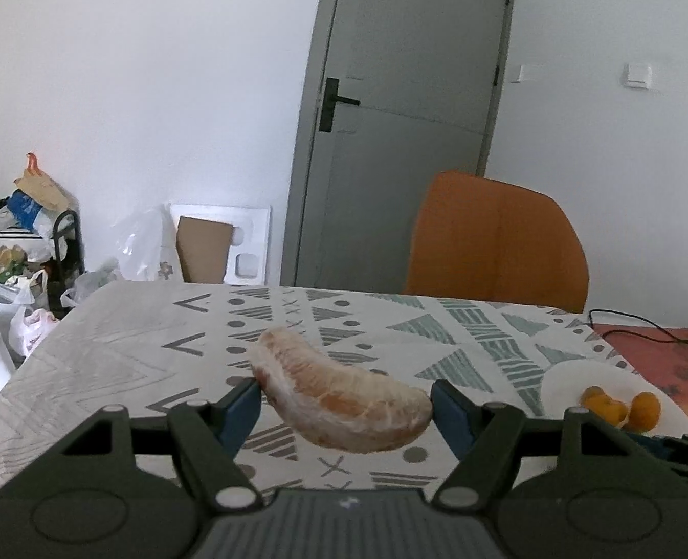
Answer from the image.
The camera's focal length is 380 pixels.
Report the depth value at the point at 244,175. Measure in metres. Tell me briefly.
About 1.52 meters from the camera.
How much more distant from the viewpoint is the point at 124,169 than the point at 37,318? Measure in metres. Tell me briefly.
My estimate is 0.36 meters.
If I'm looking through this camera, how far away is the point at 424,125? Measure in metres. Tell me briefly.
About 1.54 meters from the camera.
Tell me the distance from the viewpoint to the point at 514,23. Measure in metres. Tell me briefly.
Approximately 1.34 meters.
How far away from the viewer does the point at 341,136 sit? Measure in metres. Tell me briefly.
I'd say 1.51 meters.
